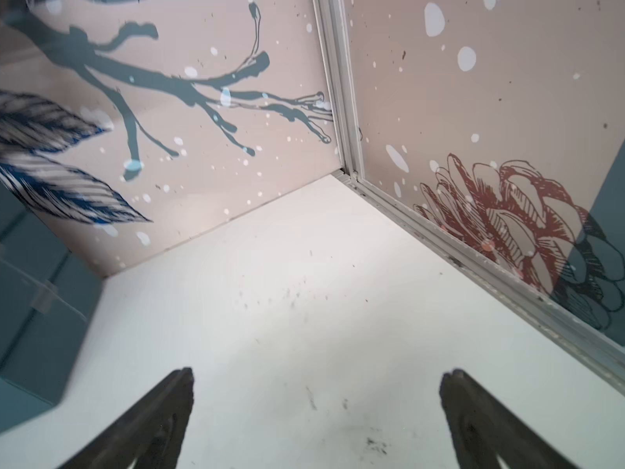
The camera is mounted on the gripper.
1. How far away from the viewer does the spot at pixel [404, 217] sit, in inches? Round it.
About 18 inches.
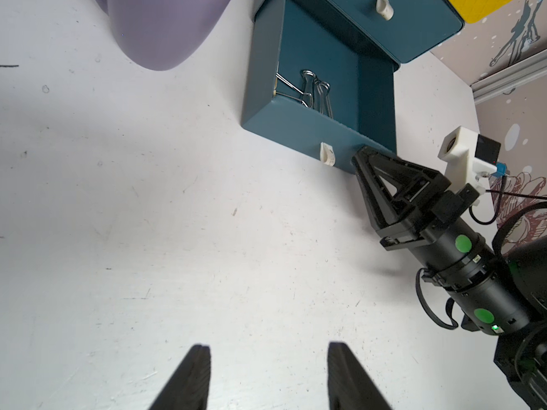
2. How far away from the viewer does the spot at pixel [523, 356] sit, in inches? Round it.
About 9 inches.
